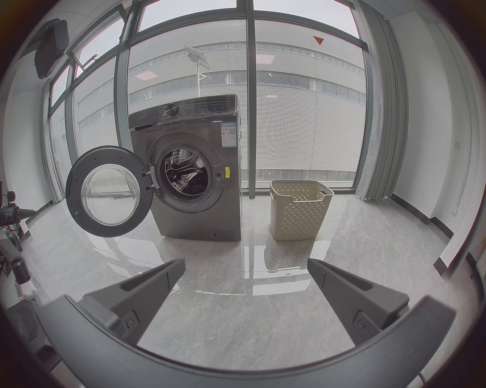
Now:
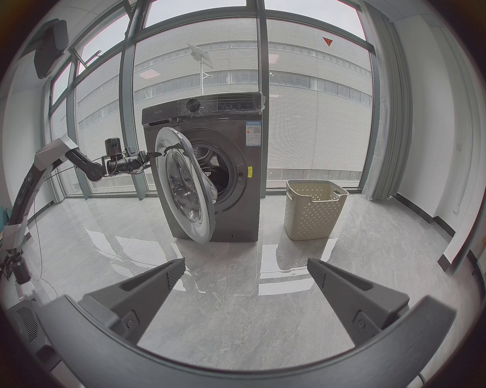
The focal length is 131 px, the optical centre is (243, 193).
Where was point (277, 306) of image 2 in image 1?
[253, 306]
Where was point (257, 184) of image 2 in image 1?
[235, 184]
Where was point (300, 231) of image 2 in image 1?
[283, 231]
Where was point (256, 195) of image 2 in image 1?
[236, 195]
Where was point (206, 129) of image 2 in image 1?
[184, 132]
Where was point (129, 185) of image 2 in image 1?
[125, 185]
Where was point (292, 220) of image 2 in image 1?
[275, 221]
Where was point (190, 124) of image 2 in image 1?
[170, 128]
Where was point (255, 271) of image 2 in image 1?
[235, 270]
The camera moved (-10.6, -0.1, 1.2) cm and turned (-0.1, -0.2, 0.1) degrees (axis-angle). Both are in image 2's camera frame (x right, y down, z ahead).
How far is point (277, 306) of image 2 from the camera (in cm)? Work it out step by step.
In image 1: (253, 306)
Lens distortion: too large to triangulate
Estimated depth ≈ 45.9 cm
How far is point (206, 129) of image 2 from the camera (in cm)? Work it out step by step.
In image 1: (184, 132)
Lens distortion: too large to triangulate
Estimated depth ≈ 53.0 cm
